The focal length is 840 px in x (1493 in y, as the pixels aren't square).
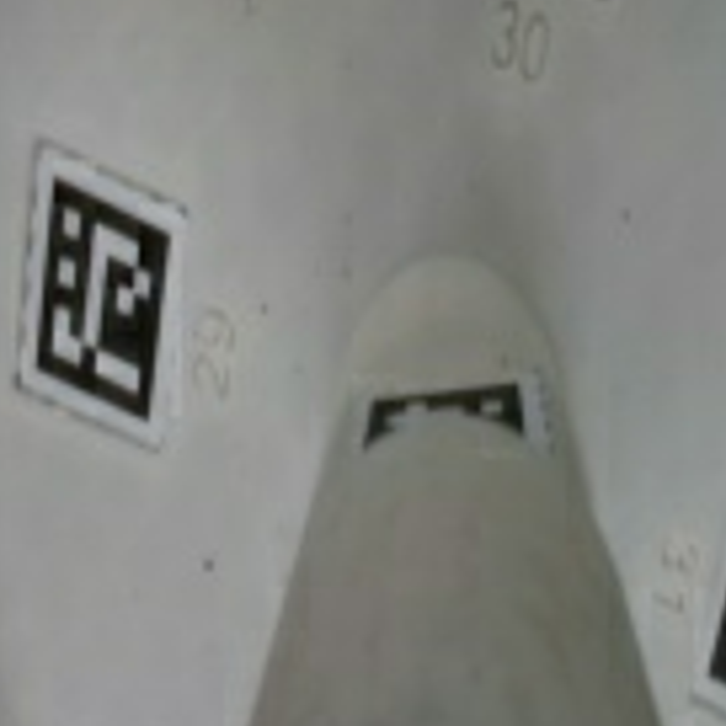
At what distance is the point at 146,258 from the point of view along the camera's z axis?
0.489ft

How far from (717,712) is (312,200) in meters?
0.092

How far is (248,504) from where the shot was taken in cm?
15.4

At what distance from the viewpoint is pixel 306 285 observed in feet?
0.485

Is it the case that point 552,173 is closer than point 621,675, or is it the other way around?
point 621,675

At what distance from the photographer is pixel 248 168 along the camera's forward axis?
0.146m

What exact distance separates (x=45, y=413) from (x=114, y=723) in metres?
0.036

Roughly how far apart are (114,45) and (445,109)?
0.182ft

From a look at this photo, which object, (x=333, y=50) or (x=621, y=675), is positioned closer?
(x=621, y=675)

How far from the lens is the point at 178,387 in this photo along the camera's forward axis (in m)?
0.152

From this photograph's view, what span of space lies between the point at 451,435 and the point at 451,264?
0.059 m

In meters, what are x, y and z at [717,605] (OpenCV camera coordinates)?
(0.065, 0.025, 0.151)

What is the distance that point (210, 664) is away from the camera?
15.9 centimetres

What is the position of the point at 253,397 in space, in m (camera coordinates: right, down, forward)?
(-0.019, 0.004, 0.151)

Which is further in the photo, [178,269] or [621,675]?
[178,269]

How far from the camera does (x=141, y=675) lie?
160 millimetres

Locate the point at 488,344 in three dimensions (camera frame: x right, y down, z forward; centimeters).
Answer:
(2.0, -0.2, 13.2)

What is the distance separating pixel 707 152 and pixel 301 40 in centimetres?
6.9

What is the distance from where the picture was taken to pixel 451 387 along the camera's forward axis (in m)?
0.115

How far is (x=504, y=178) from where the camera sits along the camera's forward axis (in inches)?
5.63

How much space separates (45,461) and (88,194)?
2.9 centimetres
